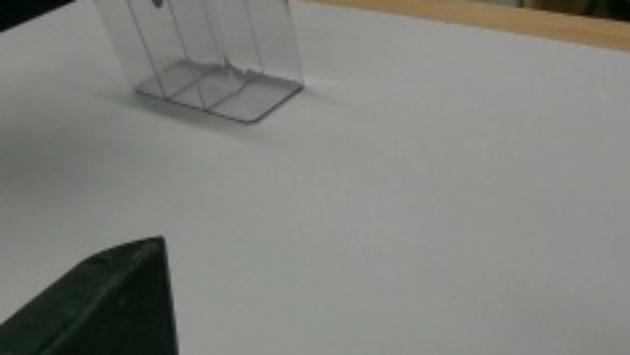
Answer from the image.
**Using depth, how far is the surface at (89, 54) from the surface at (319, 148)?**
10.9 inches

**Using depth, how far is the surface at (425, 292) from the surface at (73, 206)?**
8.3 inches

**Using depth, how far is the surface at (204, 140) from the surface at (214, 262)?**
4.6 inches

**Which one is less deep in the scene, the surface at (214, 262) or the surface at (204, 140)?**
the surface at (214, 262)

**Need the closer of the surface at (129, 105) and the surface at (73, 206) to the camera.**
the surface at (73, 206)

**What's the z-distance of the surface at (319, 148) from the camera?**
13.8 inches

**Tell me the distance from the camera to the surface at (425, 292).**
9.7 inches

